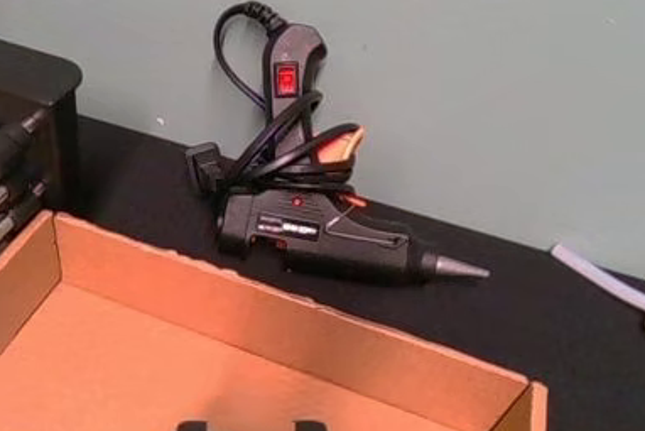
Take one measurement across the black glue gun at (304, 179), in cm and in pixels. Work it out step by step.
True size: about 8.2 cm
Edges: (218, 242), (363, 138)
Apparent size = sqrt((363 - 218)^2 + (242 - 138)^2) = 178 px
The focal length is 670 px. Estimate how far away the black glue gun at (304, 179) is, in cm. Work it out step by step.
Depth = focal length * true size / apparent size = 670 * 8.2 / 178 = 30.9 cm
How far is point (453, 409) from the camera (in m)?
0.251
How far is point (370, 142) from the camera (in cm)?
33.3
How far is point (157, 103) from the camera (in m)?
0.371
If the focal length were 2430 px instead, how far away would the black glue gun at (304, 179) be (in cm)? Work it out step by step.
Depth = focal length * true size / apparent size = 2430 * 8.2 / 178 = 111.9 cm
